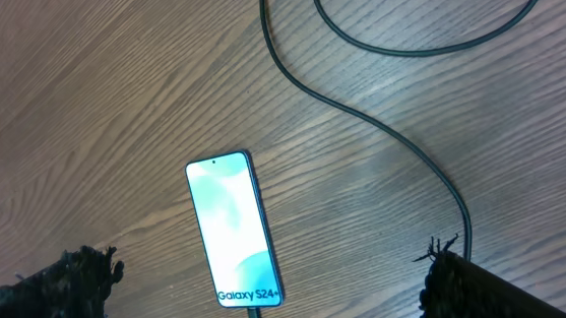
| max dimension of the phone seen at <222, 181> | 16 centimetres |
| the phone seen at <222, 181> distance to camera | 33 centimetres |
